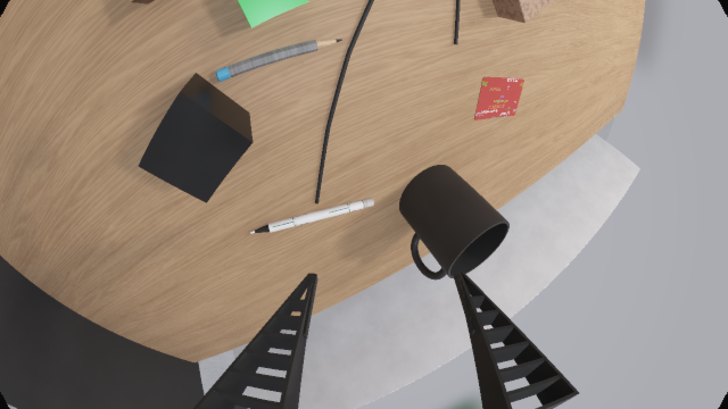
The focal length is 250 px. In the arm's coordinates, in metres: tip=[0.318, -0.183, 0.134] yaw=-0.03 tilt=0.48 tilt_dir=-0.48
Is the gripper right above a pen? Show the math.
Pen: at (315, 216)
Going straight down, the gripper lands at: (313, 149)
Gap right in the image ≈ -0.010 m
Gap up in the image ≈ -0.068 m
Image right, in the arm's axes = (cos(yaw), sin(yaw)) = (cos(-0.03), sin(-0.03)) = (1.000, -0.030)
Image up, in the arm's axes = (-sin(yaw), cos(yaw)) = (0.030, 1.000)
Move = gap right × image right + gap up × image up = -0.010 × (1.000, -0.030) + (-0.068) × (0.030, 1.000) = (-0.012, -0.068) m
Goal = tip + move = (0.318, -0.183) + (-0.012, -0.068) = (0.306, -0.251) m
Length of the move = √((-0.012)² + (-0.068)²) = 0.069 m
Lined up (within 0.02 m)? 0.069 ≥ 0.02, so no
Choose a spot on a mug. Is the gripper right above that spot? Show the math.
Mug: at (451, 222)
Going straight down, the gripper lands at: (313, 149)
Gap right in the image ≈ 0.106 m
Gap up in the image ≈ -0.067 m
Image right, in the arm's axes = (cos(yaw), sin(yaw)) = (cos(-0.03), sin(-0.03)) = (1.000, -0.030)
Image up, in the arm's axes = (-sin(yaw), cos(yaw)) = (0.030, 1.000)
Move = gap right × image right + gap up × image up = 0.106 × (1.000, -0.030) + (-0.067) × (0.030, 1.000) = (0.104, -0.070) m
Goal = tip + move = (0.318, -0.183) + (0.104, -0.070) = (0.422, -0.253) m
Length of the move = √(0.104² + (-0.070)²) = 0.125 m
Lined up (within 0.02 m)? 0.125 ≥ 0.02, so no
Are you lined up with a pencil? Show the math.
Pencil: at (272, 58)
Going straight down, the gripper lands at: (313, 149)
Gap right in the image ≈ -0.022 m
Gap up in the image ≈ 0.084 m
Image right, in the arm's axes = (cos(yaw), sin(yaw)) = (cos(-0.03), sin(-0.03)) = (1.000, -0.030)
Image up, in the arm's axes = (-sin(yaw), cos(yaw)) = (0.030, 1.000)
Move = gap right × image right + gap up × image up = -0.022 × (1.000, -0.030) + 0.084 × (0.030, 1.000) = (-0.019, 0.085) m
Goal = tip + move = (0.318, -0.183) + (-0.019, 0.085) = (0.299, -0.098) m
Length of the move = √((-0.019)² + 0.085²) = 0.087 m
Lined up (within 0.02 m)? 0.087 ≥ 0.02, so no
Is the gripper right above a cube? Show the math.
Cube: at (198, 140)
Going straight down, the gripper lands at: (313, 149)
Gap right in the image ≈ -0.073 m
Gap up in the image ≈ 0.059 m
Image right, in the arm's axes = (cos(yaw), sin(yaw)) = (cos(-0.03), sin(-0.03)) = (1.000, -0.030)
Image up, in the arm's axes = (-sin(yaw), cos(yaw)) = (0.030, 1.000)
Move = gap right × image right + gap up × image up = -0.073 × (1.000, -0.030) + 0.059 × (0.030, 1.000) = (-0.071, 0.061) m
Goal = tip + move = (0.318, -0.183) + (-0.071, 0.061) = (0.247, -0.122) m
Length of the move = √((-0.071)² + 0.061²) = 0.094 m
Lined up (within 0.02 m)? 0.094 ≥ 0.02, so no
